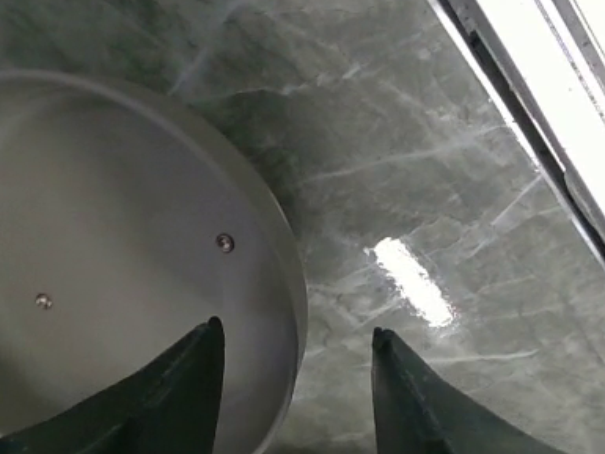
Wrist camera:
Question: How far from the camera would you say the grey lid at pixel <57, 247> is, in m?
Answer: 0.178 meters

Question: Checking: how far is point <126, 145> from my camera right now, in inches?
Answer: 6.5 inches

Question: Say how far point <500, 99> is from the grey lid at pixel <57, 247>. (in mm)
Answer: 128 millimeters

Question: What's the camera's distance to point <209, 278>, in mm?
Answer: 180 millimeters

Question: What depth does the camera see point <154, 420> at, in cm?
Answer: 8.7 centimeters

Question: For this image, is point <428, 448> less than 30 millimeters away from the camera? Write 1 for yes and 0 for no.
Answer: 0

